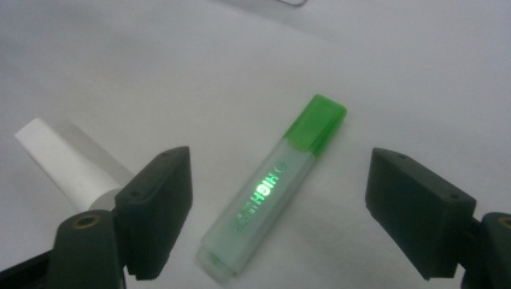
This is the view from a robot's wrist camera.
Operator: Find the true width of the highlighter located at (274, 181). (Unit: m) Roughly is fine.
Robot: roughly 0.02 m
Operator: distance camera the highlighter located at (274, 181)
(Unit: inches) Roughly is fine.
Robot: The highlighter located at (274, 181) sits about 6 in away.
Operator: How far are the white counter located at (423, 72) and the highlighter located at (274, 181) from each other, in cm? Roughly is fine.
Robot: Looks like 14 cm.
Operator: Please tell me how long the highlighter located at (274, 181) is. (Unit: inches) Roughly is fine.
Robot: Maybe 5 in.
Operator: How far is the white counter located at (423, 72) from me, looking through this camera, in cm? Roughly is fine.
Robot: 18 cm.
